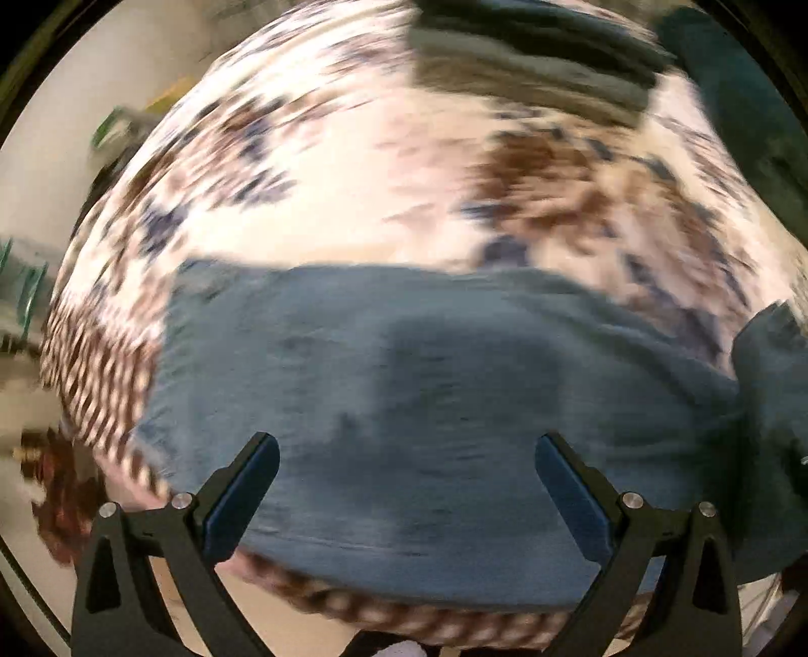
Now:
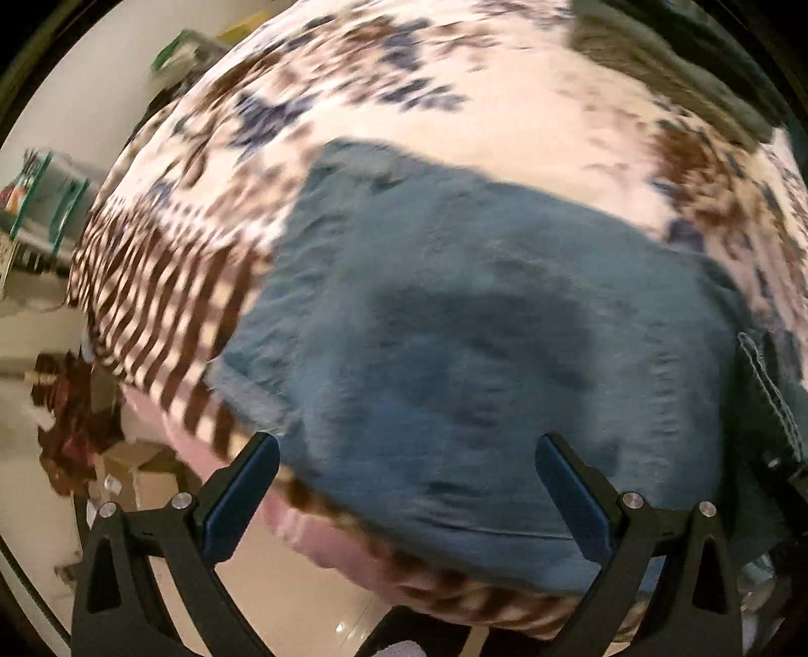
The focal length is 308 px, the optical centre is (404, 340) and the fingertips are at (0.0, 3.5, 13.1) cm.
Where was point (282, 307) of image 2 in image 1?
[166, 391]
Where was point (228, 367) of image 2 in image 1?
[142, 434]
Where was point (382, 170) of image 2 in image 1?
[206, 286]
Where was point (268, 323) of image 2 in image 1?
[158, 403]
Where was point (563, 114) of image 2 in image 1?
[379, 170]
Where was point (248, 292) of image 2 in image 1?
[154, 379]
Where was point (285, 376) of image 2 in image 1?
[170, 437]
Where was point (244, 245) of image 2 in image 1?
[150, 343]
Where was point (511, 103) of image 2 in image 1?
[331, 175]
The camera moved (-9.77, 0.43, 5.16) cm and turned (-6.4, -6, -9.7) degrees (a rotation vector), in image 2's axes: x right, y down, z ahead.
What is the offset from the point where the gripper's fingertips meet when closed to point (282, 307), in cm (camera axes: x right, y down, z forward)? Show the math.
In image 1: (166, 391)
Lens distortion: too large to triangulate
Depth ~ 14.1 cm
Right of the camera ~ -6.0 cm
Down from the camera ~ -1.7 cm
Offset = (right, down, depth) - fingertips = (-6.0, -1.7, 14.1) - (0.0, 3.5, 13.1) = (-6.0, -5.2, 1.0) cm
Between the fingers? no
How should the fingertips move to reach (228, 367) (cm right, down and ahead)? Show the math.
In image 1: (142, 434)
Lens distortion: too large to triangulate
Depth ~ 12.9 cm
Right of the camera ~ -8.4 cm
Down from the camera ~ 1.2 cm
Offset = (right, down, depth) - fingertips = (-8.4, 1.2, 12.9) - (0.0, 3.5, 13.1) = (-8.4, -2.3, -0.2) cm
Between the fingers? no
